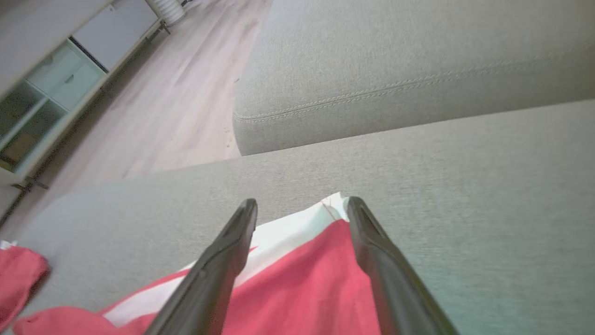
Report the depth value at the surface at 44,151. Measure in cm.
About 147.4 cm from the camera.

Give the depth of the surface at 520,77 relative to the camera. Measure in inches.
Looks like 10.5 in.

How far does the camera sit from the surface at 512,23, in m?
The camera is 0.272 m from the surface at 512,23.

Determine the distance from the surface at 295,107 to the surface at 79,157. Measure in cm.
It's about 189.7 cm.

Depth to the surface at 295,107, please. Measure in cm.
It's roughly 36.4 cm from the lens.

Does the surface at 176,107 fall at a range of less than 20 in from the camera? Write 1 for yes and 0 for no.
0

